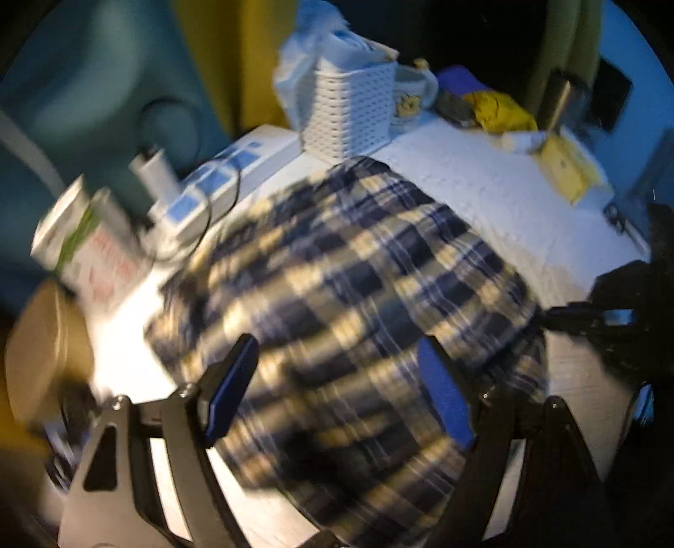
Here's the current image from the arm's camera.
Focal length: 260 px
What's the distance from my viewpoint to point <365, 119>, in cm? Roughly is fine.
24 cm
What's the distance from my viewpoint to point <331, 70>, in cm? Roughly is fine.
18 cm
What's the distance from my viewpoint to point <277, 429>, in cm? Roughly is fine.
13 cm
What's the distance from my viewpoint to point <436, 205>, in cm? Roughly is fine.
20 cm
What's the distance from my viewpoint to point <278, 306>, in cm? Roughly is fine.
17 cm
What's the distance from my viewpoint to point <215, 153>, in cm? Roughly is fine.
27 cm
